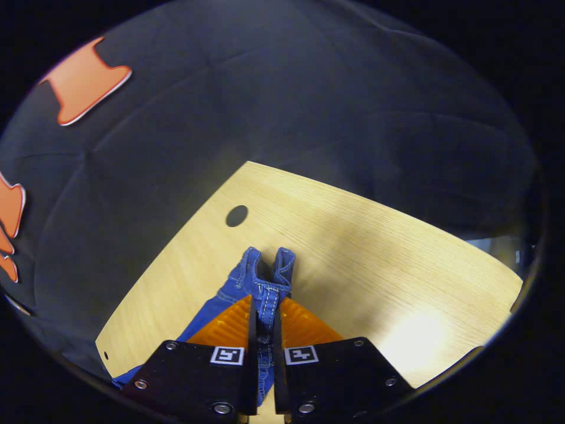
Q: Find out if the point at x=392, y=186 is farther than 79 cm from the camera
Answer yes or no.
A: No.
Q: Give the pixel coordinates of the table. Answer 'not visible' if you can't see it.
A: x=354, y=247
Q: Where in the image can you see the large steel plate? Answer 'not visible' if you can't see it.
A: not visible
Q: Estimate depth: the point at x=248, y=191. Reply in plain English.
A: The picture puts the point at x=248, y=191 at a depth of 41.1 cm.
